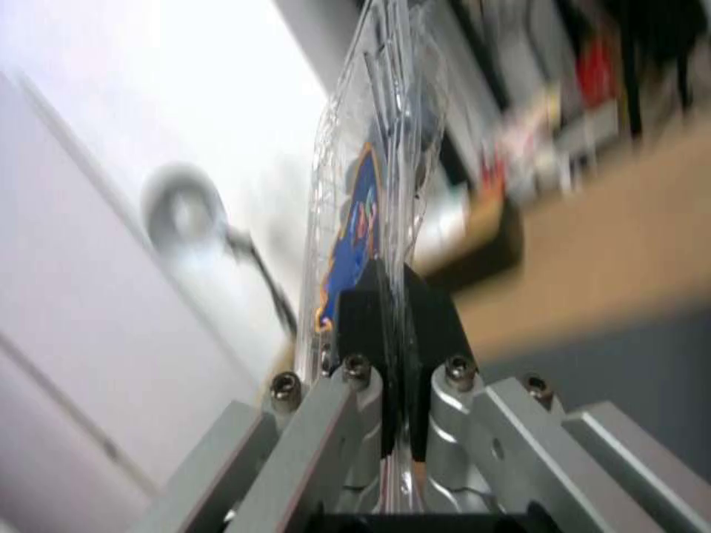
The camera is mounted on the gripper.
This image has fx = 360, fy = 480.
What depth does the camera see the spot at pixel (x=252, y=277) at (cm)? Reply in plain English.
The distance from the camera to the spot at pixel (x=252, y=277) is 109.6 cm.
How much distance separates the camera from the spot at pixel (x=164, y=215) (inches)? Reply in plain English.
Seen from the camera, the spot at pixel (x=164, y=215) lies at a depth of 23.4 in.
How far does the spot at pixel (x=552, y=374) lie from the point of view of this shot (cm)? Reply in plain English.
The camera is separated from the spot at pixel (x=552, y=374) by 34.8 cm.
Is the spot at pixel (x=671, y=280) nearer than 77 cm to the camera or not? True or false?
true
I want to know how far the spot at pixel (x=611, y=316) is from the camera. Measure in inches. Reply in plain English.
The camera is separated from the spot at pixel (x=611, y=316) by 13.4 in.
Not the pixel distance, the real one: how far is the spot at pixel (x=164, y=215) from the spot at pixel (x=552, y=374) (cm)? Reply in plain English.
The direct distance between the spot at pixel (x=164, y=215) and the spot at pixel (x=552, y=374) works out to 58.5 cm.
